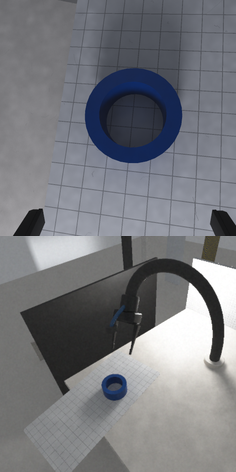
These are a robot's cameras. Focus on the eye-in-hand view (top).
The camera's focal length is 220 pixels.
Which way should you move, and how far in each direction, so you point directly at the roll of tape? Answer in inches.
0.1 inches to the left; 0.9 inches up
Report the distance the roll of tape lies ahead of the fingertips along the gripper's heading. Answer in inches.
7.2 inches
